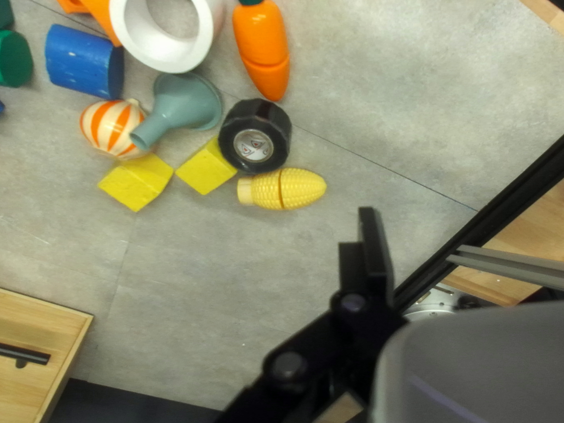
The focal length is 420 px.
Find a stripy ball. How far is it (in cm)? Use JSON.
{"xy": [110, 118], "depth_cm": 30.9}
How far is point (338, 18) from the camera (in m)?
0.296
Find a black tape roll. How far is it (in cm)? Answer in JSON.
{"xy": [256, 128], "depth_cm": 32.2}
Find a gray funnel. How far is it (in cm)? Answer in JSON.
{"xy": [186, 94], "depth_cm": 31.9}
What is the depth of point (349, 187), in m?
0.400
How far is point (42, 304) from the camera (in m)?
0.539
